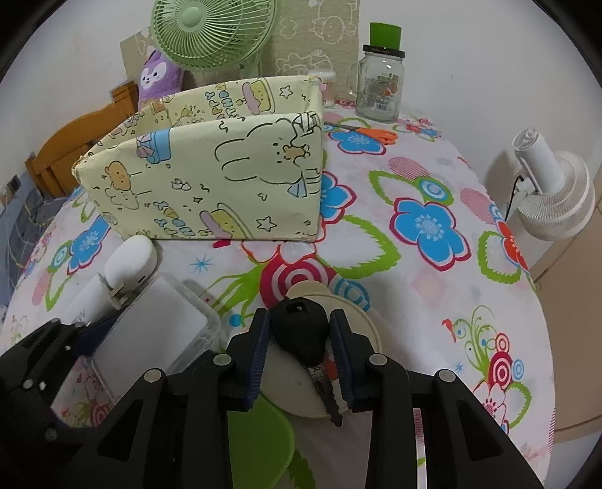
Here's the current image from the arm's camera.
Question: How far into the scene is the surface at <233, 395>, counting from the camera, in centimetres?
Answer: approx. 6.4 cm

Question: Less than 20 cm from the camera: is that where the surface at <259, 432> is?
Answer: yep

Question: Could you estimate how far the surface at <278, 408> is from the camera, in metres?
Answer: approx. 0.104 m

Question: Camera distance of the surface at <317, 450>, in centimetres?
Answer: approx. 9.1 cm

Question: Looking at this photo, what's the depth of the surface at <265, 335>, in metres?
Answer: approx. 0.103 m

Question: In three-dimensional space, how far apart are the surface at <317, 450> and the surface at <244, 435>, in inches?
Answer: approx. 1.6 in

